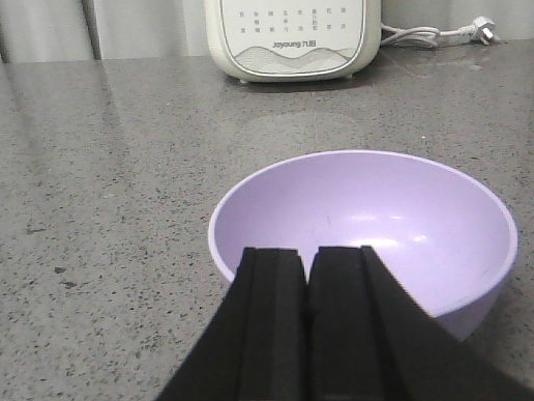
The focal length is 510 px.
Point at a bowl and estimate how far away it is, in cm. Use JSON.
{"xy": [439, 229], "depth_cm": 26.4}
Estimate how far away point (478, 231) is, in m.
0.240
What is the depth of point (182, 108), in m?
0.539
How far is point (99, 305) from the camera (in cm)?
27.3
